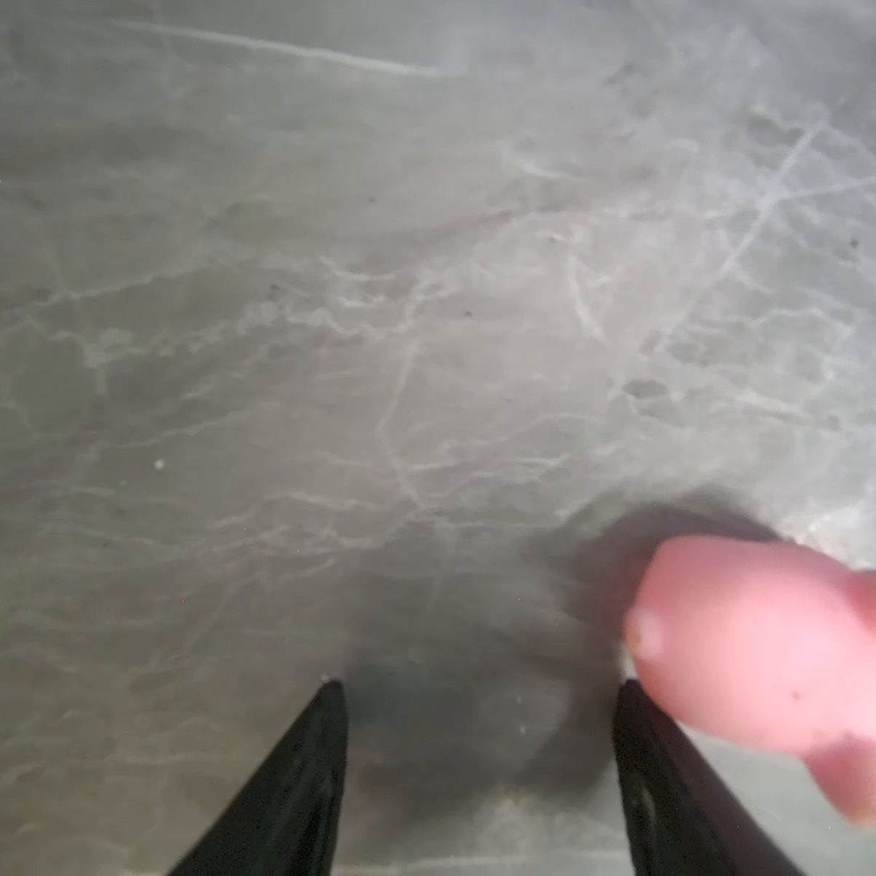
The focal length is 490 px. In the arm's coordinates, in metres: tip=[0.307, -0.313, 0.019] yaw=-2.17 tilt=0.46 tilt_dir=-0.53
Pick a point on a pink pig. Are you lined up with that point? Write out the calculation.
Pink pig: pixel (766, 640)
Going straight down, the gripper lands at: (480, 699)
Error right in the picture ≈ 0.043 m
Error up in the picture ≈ 0.022 m
Picture right, in the arm's axes = (cos(yaw), sin(yaw)) = (cos(-2.17), sin(-2.17)) = (-0.564, -0.826)
Picture up, in the arm's axes = (-sin(yaw), cos(yaw)) = (0.826, -0.564)
Move = error right * picture right + error up * picture up = 0.043 * (-0.564, -0.826) + 0.022 * (0.826, -0.564) = (-0.006, -0.048) m
New position = tip + move = (0.307, -0.313) + (-0.006, -0.048) = (0.301, -0.361) m
Distance to move = sqrt((-0.006)^2 + (-0.048)^2) = 0.048 m
Lined up (within 0.02 m)? 0.048 >= 0.02, so no
